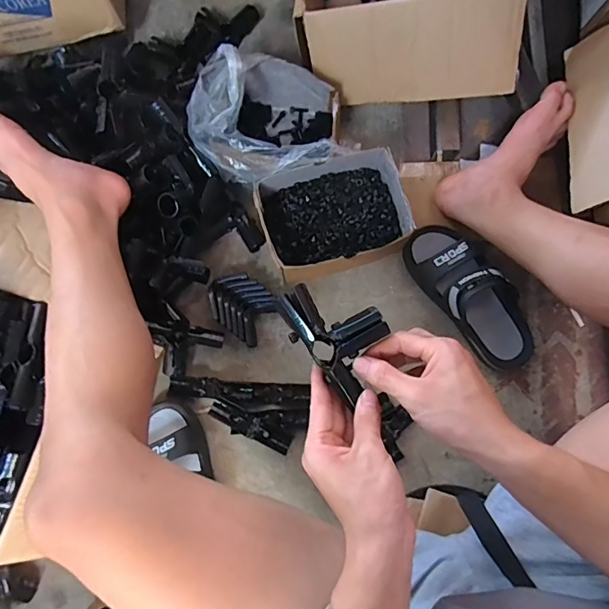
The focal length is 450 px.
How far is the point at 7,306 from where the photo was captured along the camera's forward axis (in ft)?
1.83

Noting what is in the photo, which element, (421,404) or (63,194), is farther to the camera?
(63,194)

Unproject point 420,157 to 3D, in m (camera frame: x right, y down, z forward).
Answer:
(0.196, -0.250, 0.763)

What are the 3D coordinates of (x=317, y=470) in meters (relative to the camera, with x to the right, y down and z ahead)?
(0.011, 0.134, 0.364)

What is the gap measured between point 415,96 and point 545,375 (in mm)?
485

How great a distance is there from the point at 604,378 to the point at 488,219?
314 mm

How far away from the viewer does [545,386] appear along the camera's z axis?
693 millimetres

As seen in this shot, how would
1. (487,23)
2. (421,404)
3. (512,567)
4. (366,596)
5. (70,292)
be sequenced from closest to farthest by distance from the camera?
(366,596)
(421,404)
(512,567)
(70,292)
(487,23)

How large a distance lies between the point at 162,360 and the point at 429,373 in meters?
0.45

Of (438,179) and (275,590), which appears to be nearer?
(275,590)

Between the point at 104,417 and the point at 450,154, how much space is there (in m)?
0.65

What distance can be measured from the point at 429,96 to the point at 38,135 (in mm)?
598

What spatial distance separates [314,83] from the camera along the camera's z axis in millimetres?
715

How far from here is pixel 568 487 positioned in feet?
1.08

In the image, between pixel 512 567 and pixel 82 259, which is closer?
pixel 512 567

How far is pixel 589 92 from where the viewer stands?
63.4 centimetres

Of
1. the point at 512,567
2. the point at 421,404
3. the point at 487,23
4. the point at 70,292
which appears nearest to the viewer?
the point at 421,404

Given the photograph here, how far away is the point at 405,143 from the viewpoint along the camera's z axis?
2.536 feet

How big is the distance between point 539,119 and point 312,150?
333 millimetres

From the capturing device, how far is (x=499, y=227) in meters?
0.64

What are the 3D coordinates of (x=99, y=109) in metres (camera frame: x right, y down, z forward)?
(-0.291, -0.276, 0.637)

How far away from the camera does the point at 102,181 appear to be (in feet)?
2.00

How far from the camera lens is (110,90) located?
64.8 cm
